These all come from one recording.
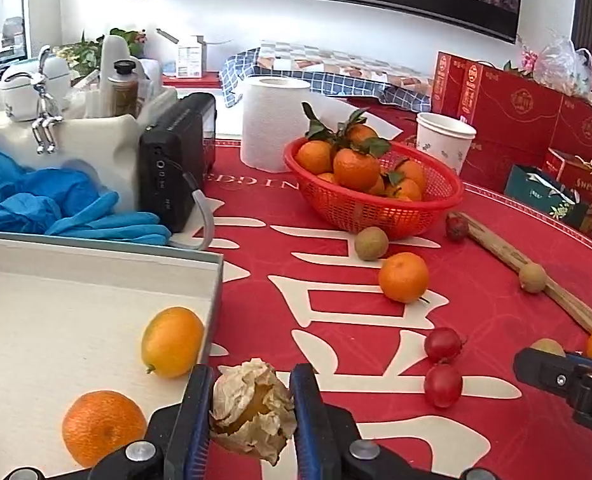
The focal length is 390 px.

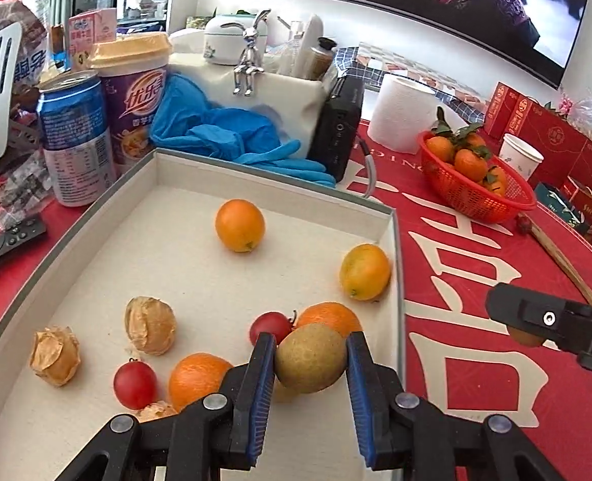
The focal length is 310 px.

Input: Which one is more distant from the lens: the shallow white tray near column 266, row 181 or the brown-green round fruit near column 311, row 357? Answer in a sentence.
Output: Checking the shallow white tray near column 266, row 181 against the brown-green round fruit near column 311, row 357, the farther from the camera turns out to be the shallow white tray.
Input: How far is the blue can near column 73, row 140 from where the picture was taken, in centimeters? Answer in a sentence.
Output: Seen from the camera, the blue can near column 73, row 140 lies at a depth of 19.1 centimetres.
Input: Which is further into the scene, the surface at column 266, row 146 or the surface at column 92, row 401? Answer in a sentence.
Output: Of the surface at column 266, row 146 and the surface at column 92, row 401, the one farther from the camera is the surface at column 266, row 146.
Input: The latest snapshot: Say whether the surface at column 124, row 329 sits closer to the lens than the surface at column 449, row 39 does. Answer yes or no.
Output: yes
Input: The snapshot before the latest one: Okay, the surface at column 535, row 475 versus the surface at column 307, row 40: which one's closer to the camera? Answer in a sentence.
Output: Between the surface at column 535, row 475 and the surface at column 307, row 40, the one closer to the camera is the surface at column 535, row 475.
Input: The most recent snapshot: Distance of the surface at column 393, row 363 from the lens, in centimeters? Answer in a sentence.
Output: Looking through the camera, the surface at column 393, row 363 is about 14.2 centimetres away.
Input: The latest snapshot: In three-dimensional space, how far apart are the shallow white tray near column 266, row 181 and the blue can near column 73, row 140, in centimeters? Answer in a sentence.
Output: The 3D distance between the shallow white tray near column 266, row 181 and the blue can near column 73, row 140 comes to 16.4 centimetres.
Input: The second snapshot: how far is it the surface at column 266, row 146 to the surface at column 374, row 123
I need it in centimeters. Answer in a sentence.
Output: A straight line from the surface at column 266, row 146 to the surface at column 374, row 123 would be 22.4 centimetres long.
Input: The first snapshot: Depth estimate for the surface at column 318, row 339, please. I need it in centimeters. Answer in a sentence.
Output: The depth of the surface at column 318, row 339 is 23.2 centimetres.
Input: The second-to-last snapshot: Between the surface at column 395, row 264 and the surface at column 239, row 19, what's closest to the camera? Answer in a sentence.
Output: For the surface at column 395, row 264 versus the surface at column 239, row 19, closer to the camera is the surface at column 395, row 264.
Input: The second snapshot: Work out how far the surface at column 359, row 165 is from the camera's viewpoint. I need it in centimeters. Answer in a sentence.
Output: The surface at column 359, row 165 has a depth from the camera of 36.6 centimetres.
